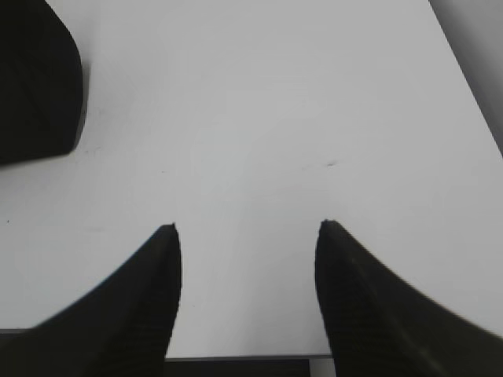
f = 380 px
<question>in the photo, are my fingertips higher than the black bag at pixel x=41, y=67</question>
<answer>No.</answer>
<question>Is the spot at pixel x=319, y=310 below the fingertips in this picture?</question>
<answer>Yes.</answer>
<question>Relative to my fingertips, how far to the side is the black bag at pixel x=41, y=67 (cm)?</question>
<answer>Roughly 19.4 centimetres left for the black bag at pixel x=41, y=67.</answer>
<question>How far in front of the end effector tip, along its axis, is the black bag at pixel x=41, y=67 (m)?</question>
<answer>Roughly 0.288 metres ahead of the tips.</answer>
